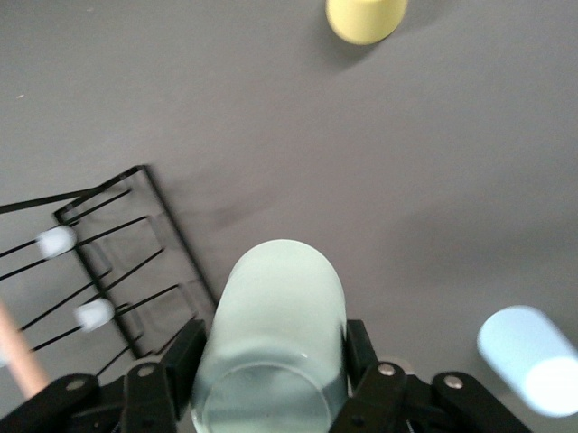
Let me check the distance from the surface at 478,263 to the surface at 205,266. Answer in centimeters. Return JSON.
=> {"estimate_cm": 30.6}
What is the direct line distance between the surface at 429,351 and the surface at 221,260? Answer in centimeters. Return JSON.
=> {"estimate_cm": 26.3}
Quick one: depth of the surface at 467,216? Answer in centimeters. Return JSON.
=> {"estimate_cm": 36.6}
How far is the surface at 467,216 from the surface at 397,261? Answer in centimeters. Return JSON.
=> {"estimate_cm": 8.6}
